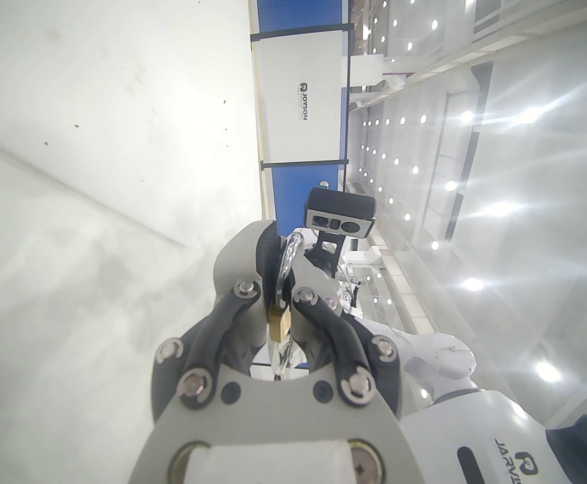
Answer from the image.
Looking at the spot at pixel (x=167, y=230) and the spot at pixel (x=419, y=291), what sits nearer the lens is the spot at pixel (x=167, y=230).
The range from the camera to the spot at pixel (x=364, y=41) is 5.11 m.
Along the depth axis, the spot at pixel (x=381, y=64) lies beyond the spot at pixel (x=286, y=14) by 2.20 m.
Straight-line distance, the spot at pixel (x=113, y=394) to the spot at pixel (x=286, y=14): 3.37 m.
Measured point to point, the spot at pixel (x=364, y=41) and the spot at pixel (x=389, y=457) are 7.36 m apart.
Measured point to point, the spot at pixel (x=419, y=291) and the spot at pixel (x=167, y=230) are 6.54 m apart.
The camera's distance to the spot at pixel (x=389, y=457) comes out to 0.05 m.
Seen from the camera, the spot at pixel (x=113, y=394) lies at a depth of 0.18 m.
